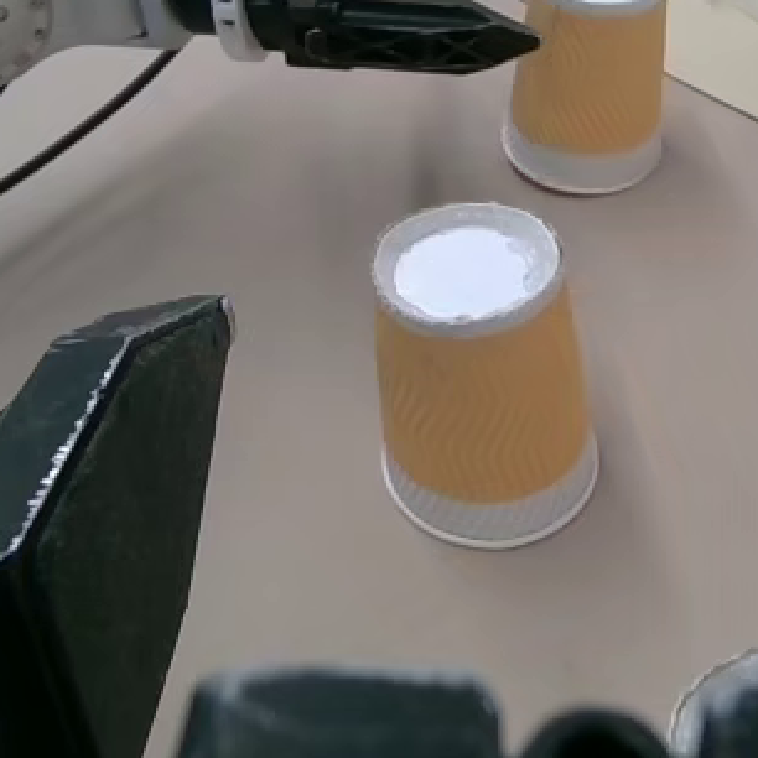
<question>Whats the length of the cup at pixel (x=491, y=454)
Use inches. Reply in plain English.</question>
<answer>I make the cup at pixel (x=491, y=454) about 4.1 in.</answer>
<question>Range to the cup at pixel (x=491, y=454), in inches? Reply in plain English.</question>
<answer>Around 10.7 in.</answer>
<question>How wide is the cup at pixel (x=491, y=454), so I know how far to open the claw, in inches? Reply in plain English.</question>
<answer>Best guess: 2.3 in.</answer>
